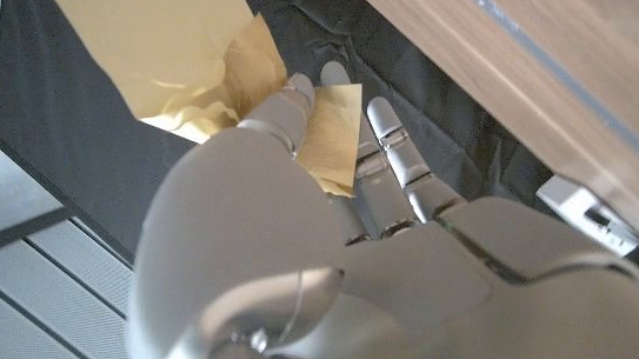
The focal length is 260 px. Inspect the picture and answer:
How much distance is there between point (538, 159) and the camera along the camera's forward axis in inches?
20.38

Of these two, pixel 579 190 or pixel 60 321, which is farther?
pixel 60 321

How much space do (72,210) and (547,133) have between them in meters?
1.13

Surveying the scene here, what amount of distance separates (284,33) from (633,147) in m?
0.51

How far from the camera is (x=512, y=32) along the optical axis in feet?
0.76

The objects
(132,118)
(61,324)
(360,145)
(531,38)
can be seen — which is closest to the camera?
(360,145)

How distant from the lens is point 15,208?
47.14 inches

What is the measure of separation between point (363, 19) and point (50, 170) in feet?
3.06

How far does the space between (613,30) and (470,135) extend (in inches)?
15.39

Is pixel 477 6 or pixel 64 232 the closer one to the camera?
pixel 477 6

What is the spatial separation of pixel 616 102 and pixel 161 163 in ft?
2.50

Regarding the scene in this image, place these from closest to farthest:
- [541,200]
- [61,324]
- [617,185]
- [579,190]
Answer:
[617,185], [579,190], [541,200], [61,324]

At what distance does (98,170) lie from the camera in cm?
70.9

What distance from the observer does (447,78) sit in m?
0.51

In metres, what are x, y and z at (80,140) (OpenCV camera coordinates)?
(-0.632, -0.095, 0.699)

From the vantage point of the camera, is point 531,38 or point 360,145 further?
point 531,38

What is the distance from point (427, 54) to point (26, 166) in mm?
1118

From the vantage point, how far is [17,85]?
70.8 cm

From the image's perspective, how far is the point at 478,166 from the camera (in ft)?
1.76

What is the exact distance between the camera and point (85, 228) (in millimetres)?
1413

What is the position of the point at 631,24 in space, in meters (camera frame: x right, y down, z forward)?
(0.174, -0.080, 0.145)

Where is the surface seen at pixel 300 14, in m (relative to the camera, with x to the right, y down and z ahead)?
(-0.036, -0.294, 0.506)

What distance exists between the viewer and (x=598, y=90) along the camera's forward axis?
21.0 cm
